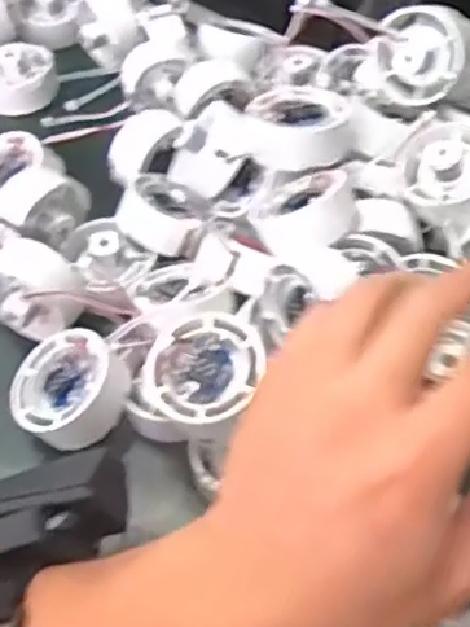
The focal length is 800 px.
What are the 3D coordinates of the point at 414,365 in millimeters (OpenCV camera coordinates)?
(58, 17, 259)

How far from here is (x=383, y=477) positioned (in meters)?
0.24

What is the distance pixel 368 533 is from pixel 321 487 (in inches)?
0.75

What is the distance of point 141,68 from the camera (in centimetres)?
53.3

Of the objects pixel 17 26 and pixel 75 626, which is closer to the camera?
pixel 75 626

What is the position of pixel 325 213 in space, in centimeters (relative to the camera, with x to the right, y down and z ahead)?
(4.6, -5.1, 40.2)

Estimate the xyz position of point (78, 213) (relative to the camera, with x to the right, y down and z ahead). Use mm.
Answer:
(-93, -60, 474)

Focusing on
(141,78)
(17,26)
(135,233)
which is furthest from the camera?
(17,26)

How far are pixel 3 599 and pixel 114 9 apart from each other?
16.18 inches

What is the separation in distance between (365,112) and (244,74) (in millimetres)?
102

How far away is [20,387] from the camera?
0.40m

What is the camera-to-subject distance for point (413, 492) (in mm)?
242

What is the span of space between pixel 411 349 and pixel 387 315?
1.4cm

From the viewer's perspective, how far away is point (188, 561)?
26.9 centimetres

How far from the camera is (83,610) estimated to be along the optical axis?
280mm

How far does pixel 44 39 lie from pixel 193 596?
0.47m

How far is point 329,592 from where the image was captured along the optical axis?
0.810 ft

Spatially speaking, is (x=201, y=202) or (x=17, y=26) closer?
(x=201, y=202)

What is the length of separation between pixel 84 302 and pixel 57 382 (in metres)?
0.06

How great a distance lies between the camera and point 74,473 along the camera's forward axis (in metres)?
0.32

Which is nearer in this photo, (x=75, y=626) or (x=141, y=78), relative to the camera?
(x=75, y=626)

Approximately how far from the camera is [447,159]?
1.364ft

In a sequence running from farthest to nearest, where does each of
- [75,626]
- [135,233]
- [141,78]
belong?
[141,78]
[135,233]
[75,626]
